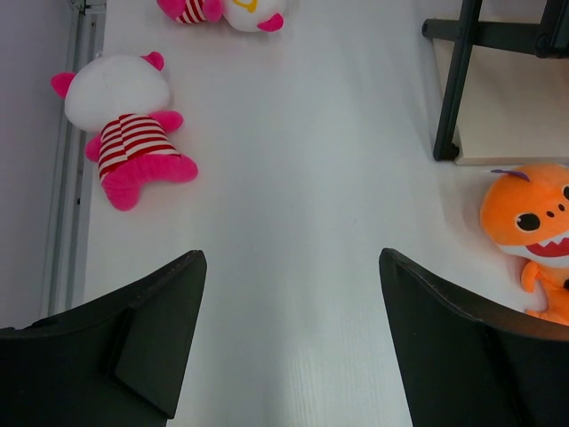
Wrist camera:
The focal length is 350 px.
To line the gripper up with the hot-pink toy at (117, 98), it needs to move 21.3 cm to the left.
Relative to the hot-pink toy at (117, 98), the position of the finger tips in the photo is lower.
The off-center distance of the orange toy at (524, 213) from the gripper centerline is 26.2 cm to the right.
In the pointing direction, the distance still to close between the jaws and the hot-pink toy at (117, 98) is 29.5 cm.
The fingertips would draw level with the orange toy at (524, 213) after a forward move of 17.0 cm.
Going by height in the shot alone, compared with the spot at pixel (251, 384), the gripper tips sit higher.
